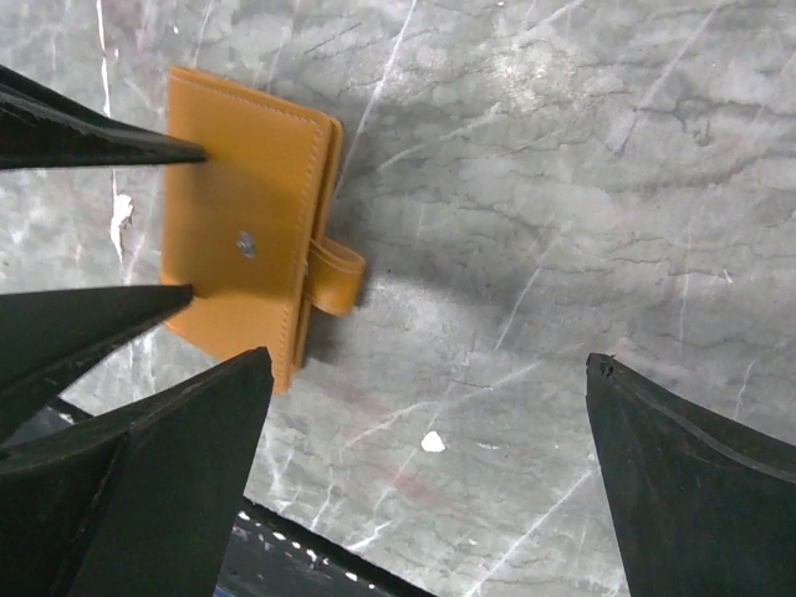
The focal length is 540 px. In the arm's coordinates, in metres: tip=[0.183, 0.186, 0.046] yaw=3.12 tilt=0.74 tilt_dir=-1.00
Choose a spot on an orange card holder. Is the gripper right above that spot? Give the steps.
Orange card holder: pixel (246, 248)
Spot straight below the gripper: (480, 324)
Gap right in the picture ≈ -0.083 m
Gap up in the picture ≈ 0.022 m
Picture right, in the arm's axes = (cos(yaw), sin(yaw)) = (cos(3.12), sin(3.12)) = (-1.000, 0.022)
Picture up, in the arm's axes = (-sin(yaw), cos(yaw)) = (-0.022, -1.000)
Move = gap right × picture right + gap up × picture up = -0.083 × (-1.000, 0.022) + 0.022 × (-0.022, -1.000) = (0.083, -0.024) m
Target = tip + move = (0.183, 0.186) + (0.083, -0.024) = (0.266, 0.162) m
Length of the move = √(0.083² + (-0.024)²) = 0.086 m
Lined up (within 0.02 m)? 0.086 ≥ 0.02, so no
